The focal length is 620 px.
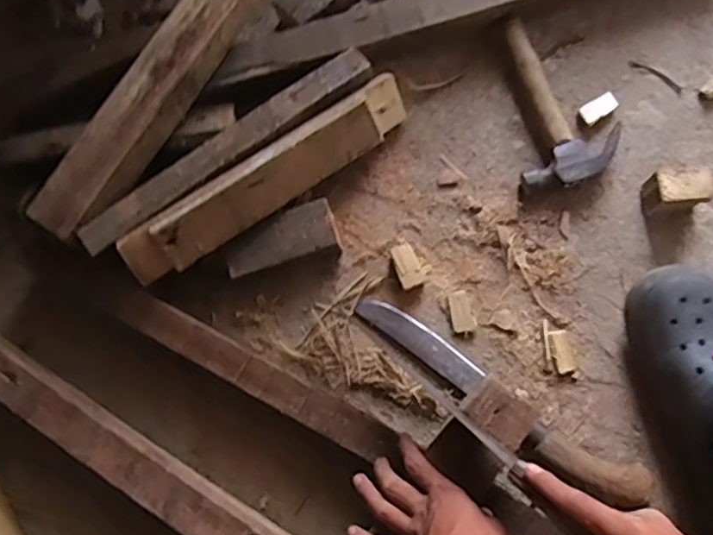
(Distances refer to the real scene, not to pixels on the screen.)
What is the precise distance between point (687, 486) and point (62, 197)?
2.348 ft

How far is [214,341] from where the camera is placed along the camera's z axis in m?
0.67

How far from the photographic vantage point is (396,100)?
2.432 feet

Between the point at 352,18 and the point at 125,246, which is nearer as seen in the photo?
the point at 125,246

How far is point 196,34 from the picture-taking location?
2.304ft

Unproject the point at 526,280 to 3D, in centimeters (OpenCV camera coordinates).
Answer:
(19.3, 1.5, 70.4)

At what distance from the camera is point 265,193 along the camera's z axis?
2.266 ft

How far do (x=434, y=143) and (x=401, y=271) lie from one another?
0.17 meters

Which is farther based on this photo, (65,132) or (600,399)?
(65,132)

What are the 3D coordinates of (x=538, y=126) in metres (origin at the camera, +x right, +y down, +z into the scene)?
(0.217, -0.168, 0.738)

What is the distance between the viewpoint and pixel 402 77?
29.97 inches

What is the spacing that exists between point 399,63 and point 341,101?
0.10m

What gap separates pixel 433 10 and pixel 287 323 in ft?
1.34

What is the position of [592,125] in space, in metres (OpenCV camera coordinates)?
(0.281, -0.169, 0.737)

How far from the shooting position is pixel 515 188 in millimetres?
731

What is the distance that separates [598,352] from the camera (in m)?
0.68

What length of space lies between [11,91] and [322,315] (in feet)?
1.59

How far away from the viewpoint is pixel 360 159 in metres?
0.75

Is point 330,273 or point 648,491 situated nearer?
point 648,491

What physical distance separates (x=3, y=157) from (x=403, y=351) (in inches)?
20.98

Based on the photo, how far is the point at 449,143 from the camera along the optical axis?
2.479 feet
